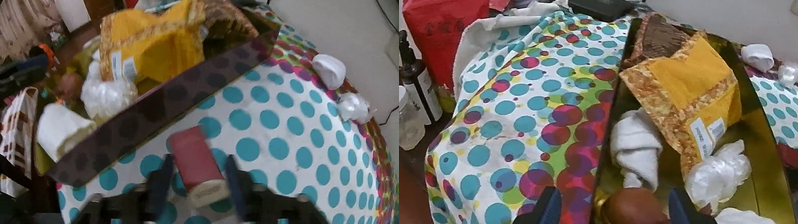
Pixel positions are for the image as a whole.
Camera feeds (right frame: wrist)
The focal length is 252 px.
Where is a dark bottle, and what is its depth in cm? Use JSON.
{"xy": [414, 83], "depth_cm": 33.7}
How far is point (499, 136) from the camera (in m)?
0.236
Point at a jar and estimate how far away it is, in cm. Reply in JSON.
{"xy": [400, 120], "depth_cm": 33.0}
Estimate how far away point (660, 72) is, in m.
0.203
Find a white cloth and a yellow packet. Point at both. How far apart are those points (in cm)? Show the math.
White cloth: at (635, 144), depth ≈ 19.6 cm
Yellow packet: at (684, 83), depth ≈ 20.9 cm
Offset in the image plane ≈ 6.7 cm
Depth offset = 20.9 - 19.6 = 1.3 cm
Distance = √(offset in the image plane² + depth offset²) = √(6.7² + 1.3²) = 6.8 cm
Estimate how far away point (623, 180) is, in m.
0.214
